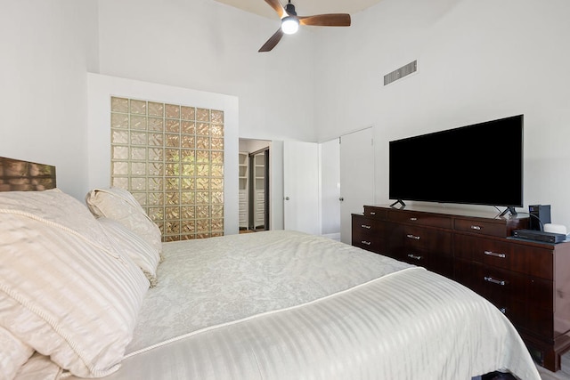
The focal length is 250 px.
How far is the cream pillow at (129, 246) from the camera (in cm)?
107.3
